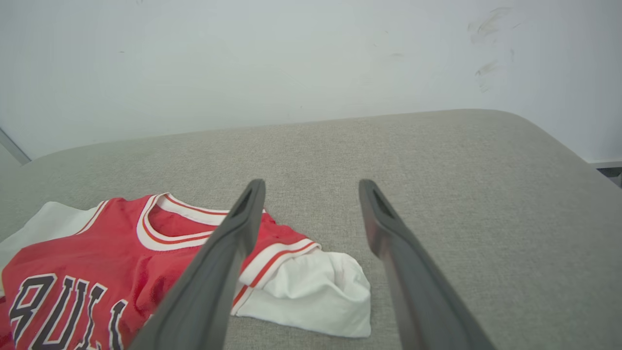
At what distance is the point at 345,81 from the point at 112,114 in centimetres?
65.3

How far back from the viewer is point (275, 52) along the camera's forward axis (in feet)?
1.752

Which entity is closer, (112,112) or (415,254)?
(415,254)

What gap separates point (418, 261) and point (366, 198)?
0.032 metres

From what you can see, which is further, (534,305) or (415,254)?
(534,305)

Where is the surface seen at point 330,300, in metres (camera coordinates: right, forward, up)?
(0.014, 0.169, -0.091)

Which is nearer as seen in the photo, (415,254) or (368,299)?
(415,254)

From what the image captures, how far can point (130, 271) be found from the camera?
19.7cm

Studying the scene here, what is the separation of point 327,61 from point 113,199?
47.6 cm

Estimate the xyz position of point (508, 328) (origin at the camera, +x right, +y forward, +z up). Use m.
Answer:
(0.144, 0.165, -0.114)

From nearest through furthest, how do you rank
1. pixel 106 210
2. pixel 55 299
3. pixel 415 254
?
pixel 415 254, pixel 55 299, pixel 106 210

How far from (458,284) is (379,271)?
0.063 metres

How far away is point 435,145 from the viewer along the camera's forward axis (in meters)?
0.338

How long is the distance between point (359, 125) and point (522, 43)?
41.8 cm

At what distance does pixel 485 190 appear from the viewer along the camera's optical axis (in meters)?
0.266

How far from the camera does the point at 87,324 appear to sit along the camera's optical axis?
0.173 meters

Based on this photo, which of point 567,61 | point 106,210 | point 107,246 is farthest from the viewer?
point 567,61

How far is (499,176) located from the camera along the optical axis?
0.281m

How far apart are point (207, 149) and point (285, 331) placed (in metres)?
0.321

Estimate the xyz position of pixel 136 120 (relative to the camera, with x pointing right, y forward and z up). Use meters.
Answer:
(-0.492, 0.661, 0.148)

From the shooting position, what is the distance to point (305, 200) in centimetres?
27.8

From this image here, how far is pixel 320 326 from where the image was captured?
6.92 inches

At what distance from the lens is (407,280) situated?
66 mm
